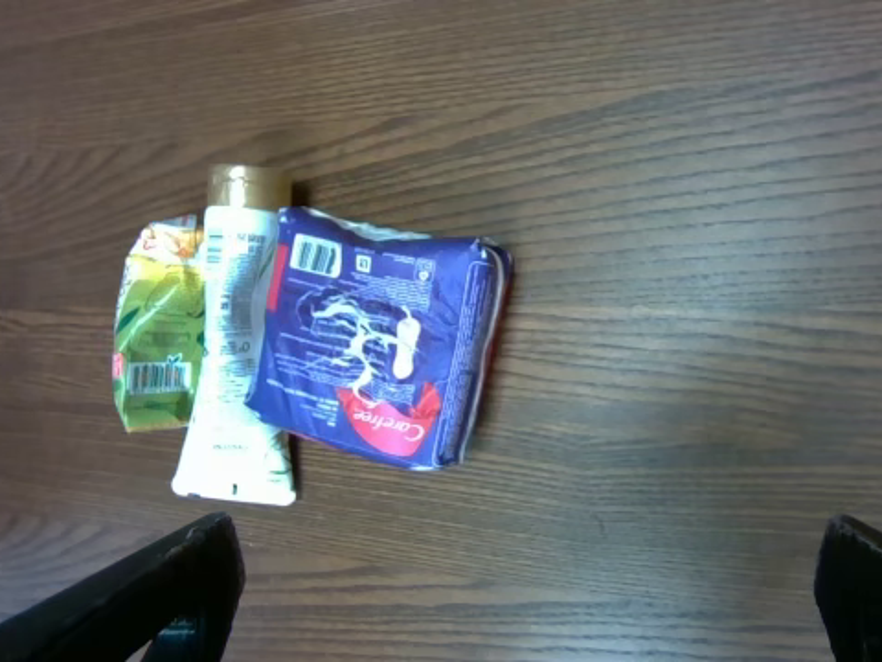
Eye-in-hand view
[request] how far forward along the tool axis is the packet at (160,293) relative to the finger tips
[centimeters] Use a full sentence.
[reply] The approach depth from the fingertips to the packet at (160,293) is about 26.5cm.
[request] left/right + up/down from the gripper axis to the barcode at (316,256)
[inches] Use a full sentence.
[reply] To line the gripper up with the barcode at (316,256) in its own frame, it should move 4.6in to the left and 1.1in down.
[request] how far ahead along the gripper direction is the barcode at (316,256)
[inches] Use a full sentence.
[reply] Along the gripper's pointing direction, the barcode at (316,256) lies ahead of the fingertips by 9.5in.
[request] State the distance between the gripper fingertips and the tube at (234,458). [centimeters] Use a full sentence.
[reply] From the fingertips, the distance to the tube at (234,458) comes to 33.7cm.
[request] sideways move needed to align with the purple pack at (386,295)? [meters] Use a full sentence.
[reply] The lateral move that lines the hand up with the purple pack at (386,295) is 0.075m to the left.
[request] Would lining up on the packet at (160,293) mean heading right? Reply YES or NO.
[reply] NO.
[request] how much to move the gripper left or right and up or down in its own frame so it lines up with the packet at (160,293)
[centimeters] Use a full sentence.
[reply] The alignment correction needed for the packet at (160,293) in gripper coordinates is 22.5cm to the left and 6.0cm down.
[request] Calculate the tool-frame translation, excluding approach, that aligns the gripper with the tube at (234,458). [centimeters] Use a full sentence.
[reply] Aligning the claw with the tube at (234,458) in the end effector's frame takes 18.5cm to the left and 15.9cm down.
